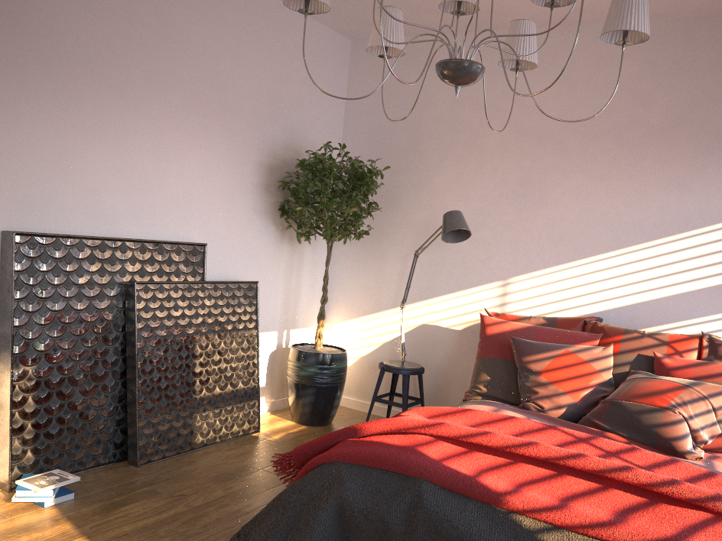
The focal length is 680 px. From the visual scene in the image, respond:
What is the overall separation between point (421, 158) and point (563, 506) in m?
3.24

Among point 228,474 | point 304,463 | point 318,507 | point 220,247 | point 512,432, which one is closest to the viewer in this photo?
point 318,507

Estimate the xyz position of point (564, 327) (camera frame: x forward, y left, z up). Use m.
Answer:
(4.27, -1.29, -0.36)

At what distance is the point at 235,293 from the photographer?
172 inches

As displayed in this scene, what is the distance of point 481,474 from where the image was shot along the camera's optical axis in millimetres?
2589

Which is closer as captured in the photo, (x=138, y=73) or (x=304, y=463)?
(x=304, y=463)

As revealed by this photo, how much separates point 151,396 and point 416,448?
5.67ft

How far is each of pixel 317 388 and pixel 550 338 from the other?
1642 millimetres

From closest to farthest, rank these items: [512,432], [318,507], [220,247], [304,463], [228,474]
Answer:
1. [318,507]
2. [512,432]
3. [304,463]
4. [228,474]
5. [220,247]

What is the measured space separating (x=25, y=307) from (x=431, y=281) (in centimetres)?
280

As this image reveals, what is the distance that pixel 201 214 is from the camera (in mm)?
4289

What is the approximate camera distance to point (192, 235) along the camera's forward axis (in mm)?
4242

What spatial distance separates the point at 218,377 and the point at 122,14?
7.00ft

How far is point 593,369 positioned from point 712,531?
1.61 metres

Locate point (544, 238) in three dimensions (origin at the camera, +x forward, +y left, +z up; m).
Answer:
(4.62, -1.25, 0.22)

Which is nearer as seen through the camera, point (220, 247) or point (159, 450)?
point (159, 450)

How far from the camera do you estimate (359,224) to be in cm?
472

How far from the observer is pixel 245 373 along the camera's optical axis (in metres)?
4.45

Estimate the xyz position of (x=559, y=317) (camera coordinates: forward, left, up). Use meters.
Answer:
(4.36, -1.29, -0.30)

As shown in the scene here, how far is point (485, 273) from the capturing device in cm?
484

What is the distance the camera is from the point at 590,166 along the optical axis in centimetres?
447

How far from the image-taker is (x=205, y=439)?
162 inches

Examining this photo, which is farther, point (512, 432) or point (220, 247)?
point (220, 247)
